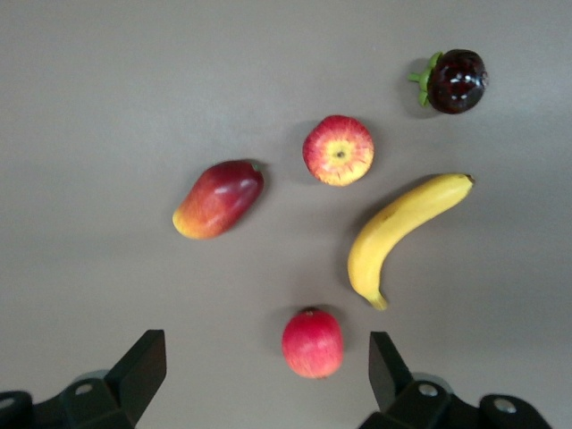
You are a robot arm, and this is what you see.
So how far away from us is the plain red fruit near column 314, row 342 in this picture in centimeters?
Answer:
40.4
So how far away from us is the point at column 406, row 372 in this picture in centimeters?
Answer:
11.8
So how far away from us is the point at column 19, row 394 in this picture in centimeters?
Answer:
9.9
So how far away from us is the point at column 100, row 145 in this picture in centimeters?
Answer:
43.4
